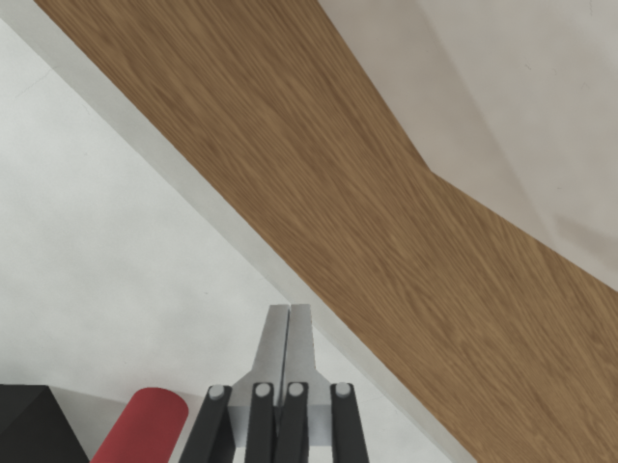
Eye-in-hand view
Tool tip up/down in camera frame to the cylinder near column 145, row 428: Down
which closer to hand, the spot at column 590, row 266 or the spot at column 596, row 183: The spot at column 596, row 183
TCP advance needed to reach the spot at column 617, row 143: 65 millimeters
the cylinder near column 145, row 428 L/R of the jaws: Left
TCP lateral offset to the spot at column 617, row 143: 189 millimeters to the right
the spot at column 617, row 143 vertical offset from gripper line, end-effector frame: 77 millimeters up
